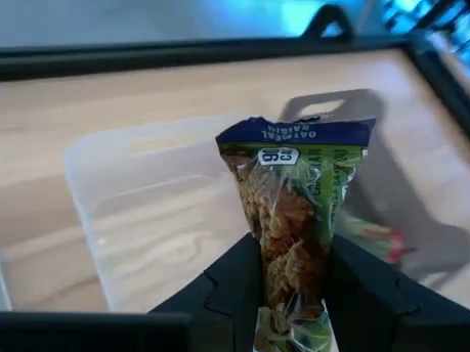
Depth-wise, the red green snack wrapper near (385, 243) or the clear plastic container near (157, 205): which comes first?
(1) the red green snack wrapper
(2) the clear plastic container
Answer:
2
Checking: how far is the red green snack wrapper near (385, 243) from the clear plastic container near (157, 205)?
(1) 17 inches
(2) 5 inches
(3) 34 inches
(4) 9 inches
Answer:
4
